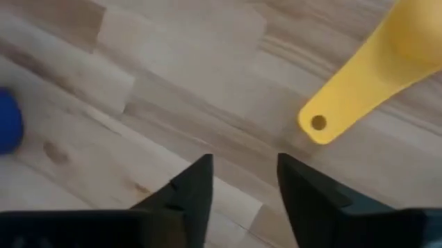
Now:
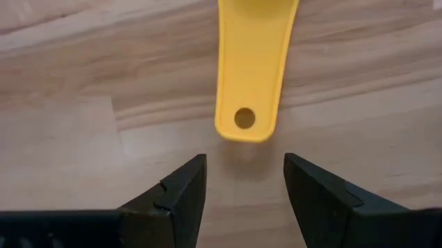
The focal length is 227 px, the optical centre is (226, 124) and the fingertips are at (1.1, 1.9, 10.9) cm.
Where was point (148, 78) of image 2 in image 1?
[304, 27]
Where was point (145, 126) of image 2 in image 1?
[278, 57]
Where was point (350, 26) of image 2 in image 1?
out of view
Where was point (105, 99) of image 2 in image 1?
[264, 20]
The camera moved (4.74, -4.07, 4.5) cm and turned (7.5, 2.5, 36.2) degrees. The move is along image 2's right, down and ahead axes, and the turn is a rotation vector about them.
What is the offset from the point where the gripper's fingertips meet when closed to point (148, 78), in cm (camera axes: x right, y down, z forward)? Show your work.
In image 1: (304, 27)
Lens distortion: small
Without the rotation = (304, 27) rotated by (-7.5, -2.5, -36.2) degrees = (231, 37)
Shift in x = 231 - 148 = 83 px
Pixels from centre = 231 - 226 = 5 px
Depth = (focal length * move right - pixels from centre * move ahead) / shift = (227 * 4.74 - 5 * 4.5) / 83 = (1075.98 - 22.5) / 83 = 1053.48 / 83 = 12.7 cm
Right of the camera = (x - centre x) * depth / focal length = (148 - 226) * 12.7 / 227 = -4.4 cm
Down from the camera = (y - centre y) * depth / focal length = (78 - 124) * 12.7 / 227 = -2.6 cm
From the fingertips = (right, down, depth) - fingertips = (-4.4, -2.6, 12.7) - (1.1, 1.9, 10.9) = (-5.5, -4.5, 1.8) cm
Between the fingers? no
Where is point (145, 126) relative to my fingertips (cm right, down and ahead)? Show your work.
In image 1: (278, 57)
Lens distortion: small
Without the rotation = (278, 57) rotated by (-7.5, -2.5, -36.2) degrees = (228, 73)
Shift in x = 228 - 145 = 83 px
Pixels from centre = 228 - 226 = 2 px
Depth = (focal length * move right - pixels from centre * move ahead) / shift = (227 * 4.74 - 2 * 4.5) / 83 = (1075.98 - 9) / 83 = 1066.98 / 83 = 12.9 cm
Right of the camera = (x - centre x) * depth / focal length = (145 - 226) * 12.9 / 227 = -4.6 cm
Down from the camera = (y - centre y) * depth / focal length = (126 - 124) * 12.9 / 227 = 0.1 cm
From the fingertips = (right, down, depth) - fingertips = (-4.6, 0.1, 12.9) - (1.1, 1.9, 10.9) = (-5.7, -1.8, 2.0) cm
Between the fingers? no
